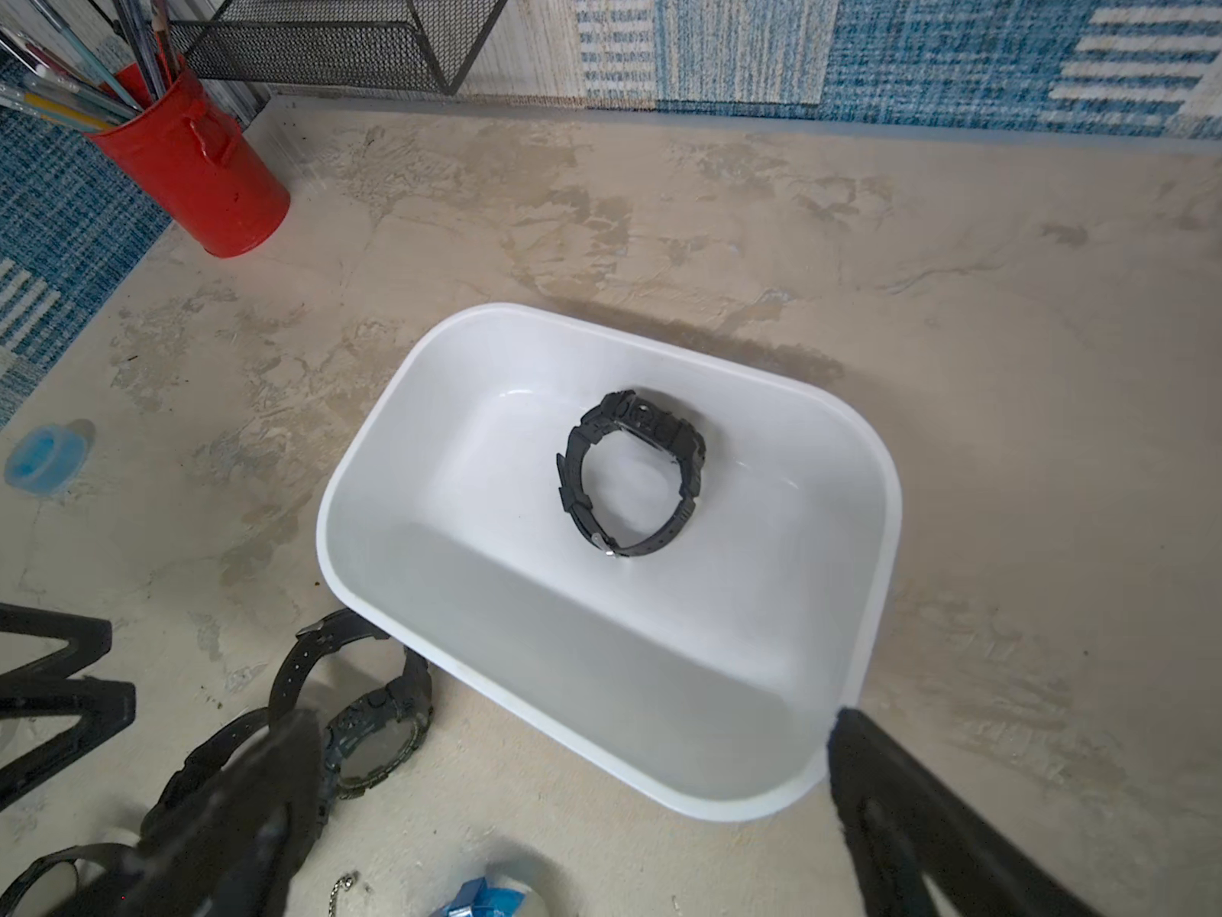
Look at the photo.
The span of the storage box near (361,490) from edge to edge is 169 mm.
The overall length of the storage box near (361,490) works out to 254 mm.
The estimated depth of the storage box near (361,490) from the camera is 278 mm.
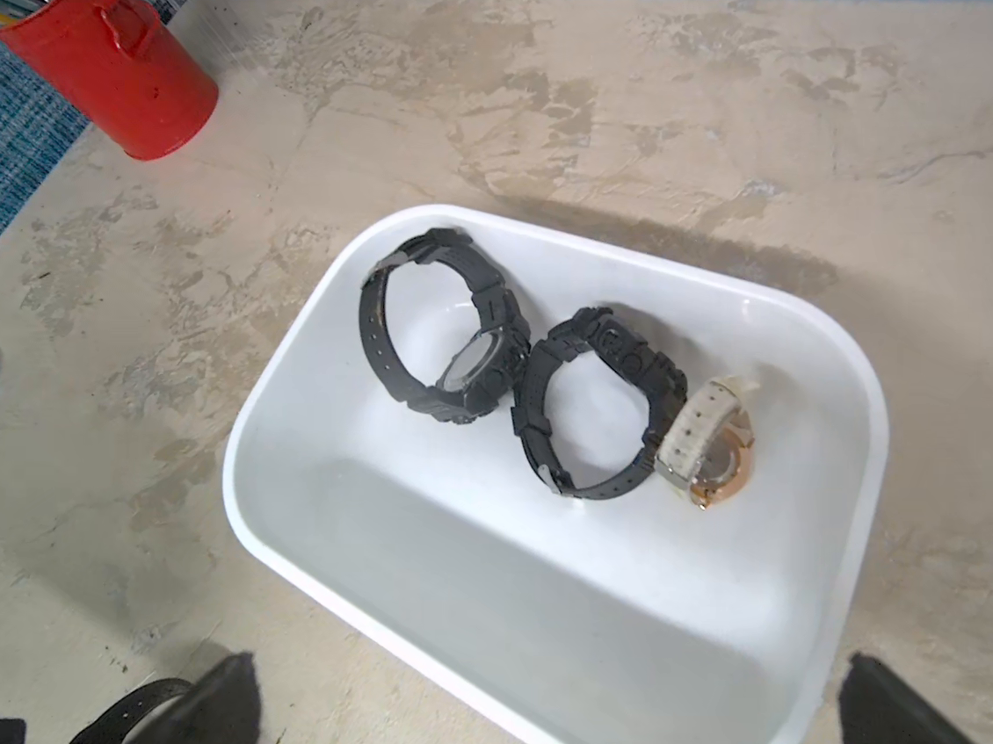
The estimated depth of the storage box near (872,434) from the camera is 191 mm.
